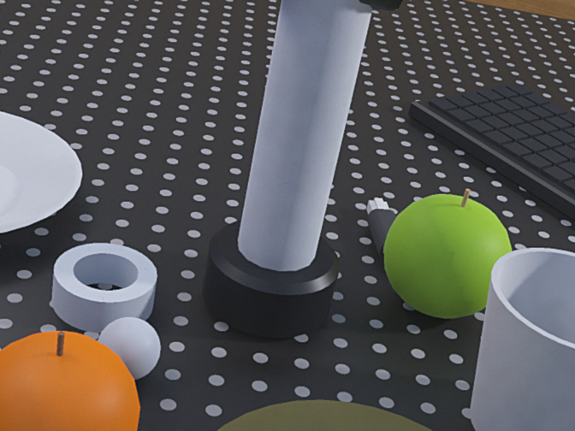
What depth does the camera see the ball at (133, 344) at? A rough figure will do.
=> It's roughly 43 centimetres from the lens.
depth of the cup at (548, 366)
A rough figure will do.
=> I'd estimate 41 centimetres.
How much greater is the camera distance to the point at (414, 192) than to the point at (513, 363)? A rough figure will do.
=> My estimate is 24 centimetres.
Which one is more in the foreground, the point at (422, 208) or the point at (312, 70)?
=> The point at (312, 70), I think.
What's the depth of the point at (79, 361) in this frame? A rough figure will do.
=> About 37 centimetres from the camera.
